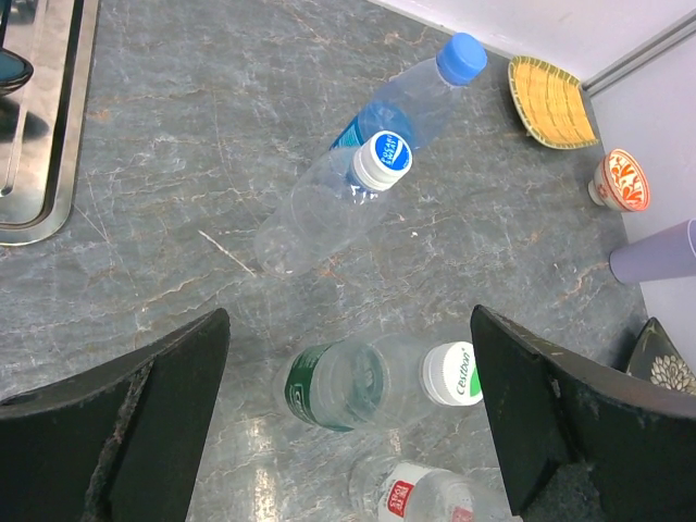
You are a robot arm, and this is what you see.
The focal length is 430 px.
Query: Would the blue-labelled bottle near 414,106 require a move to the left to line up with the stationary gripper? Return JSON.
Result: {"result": true}
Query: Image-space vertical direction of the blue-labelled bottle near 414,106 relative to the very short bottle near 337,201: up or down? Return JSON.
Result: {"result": "up"}
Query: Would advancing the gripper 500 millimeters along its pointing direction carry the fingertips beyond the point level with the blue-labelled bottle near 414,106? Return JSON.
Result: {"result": true}
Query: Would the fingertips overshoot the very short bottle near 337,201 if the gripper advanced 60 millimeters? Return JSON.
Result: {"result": false}
